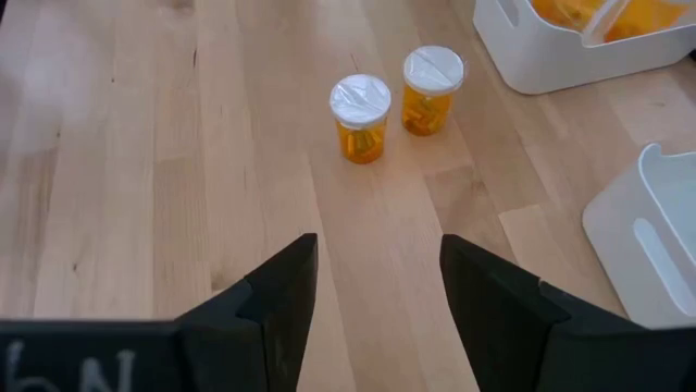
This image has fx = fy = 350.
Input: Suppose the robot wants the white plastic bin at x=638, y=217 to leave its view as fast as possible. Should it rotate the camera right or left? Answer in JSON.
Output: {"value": "left"}
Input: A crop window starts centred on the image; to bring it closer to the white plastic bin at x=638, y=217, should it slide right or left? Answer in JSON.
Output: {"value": "right"}
